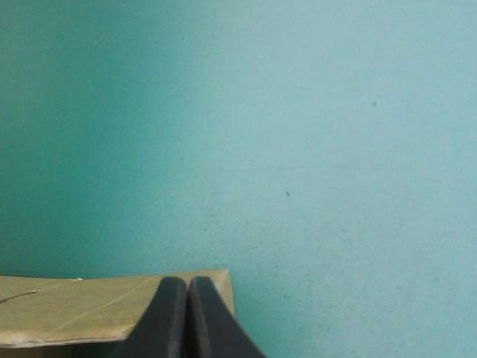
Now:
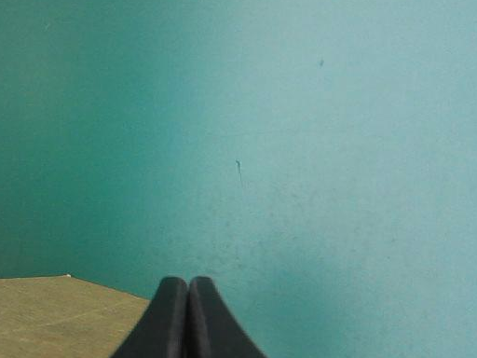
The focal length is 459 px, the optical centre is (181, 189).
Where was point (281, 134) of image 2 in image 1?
[331, 168]
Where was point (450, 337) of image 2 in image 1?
out of view
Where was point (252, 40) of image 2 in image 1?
[304, 74]
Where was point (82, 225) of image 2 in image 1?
[124, 246]
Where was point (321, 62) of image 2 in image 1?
[372, 102]
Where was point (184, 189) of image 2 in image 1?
[232, 216]
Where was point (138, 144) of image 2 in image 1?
[185, 168]
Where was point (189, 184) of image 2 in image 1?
[237, 211]
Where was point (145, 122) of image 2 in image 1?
[193, 146]
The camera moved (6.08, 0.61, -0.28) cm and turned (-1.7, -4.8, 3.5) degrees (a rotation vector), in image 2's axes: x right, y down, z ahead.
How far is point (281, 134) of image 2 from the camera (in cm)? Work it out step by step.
In image 1: (331, 168)
Lens distortion: small
With the camera's turn undone = (331, 168) rotated by (1.7, 4.8, -3.5) degrees = (373, 143)
Shift in x = 373 - 281 = 92 px
Pixels from centre = 373 - 181 = 192 px
Depth = (focal length * move right - pixels from centre * move ahead) / shift = (459 * 6.08 - 192 * (-0.28)) / 92 = (2790.72 - (-53.76)) / 92 = 2844.48 / 92 = 30.9 cm
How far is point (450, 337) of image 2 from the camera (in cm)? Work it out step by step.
In image 1: out of view, so can't triangulate
Depth ~ 26.8 cm
